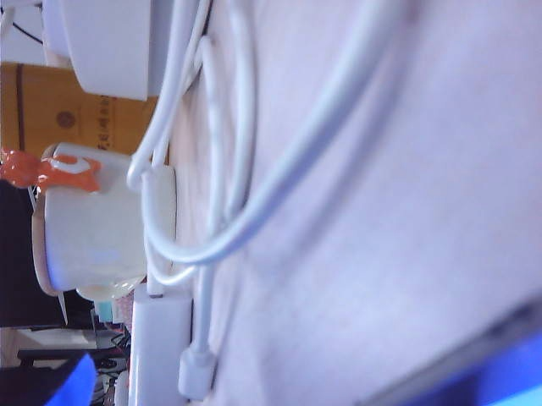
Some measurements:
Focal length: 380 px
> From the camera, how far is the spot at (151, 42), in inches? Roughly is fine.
The camera is 6 inches from the spot at (151, 42).
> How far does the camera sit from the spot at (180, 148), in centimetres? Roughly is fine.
About 25 centimetres from the camera.
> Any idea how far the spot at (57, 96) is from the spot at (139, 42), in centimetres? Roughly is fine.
Looks like 21 centimetres.
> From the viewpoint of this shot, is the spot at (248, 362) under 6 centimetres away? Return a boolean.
false
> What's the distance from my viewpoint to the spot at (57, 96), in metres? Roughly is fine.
Maybe 0.31 metres.
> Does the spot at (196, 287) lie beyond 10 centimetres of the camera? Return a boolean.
true
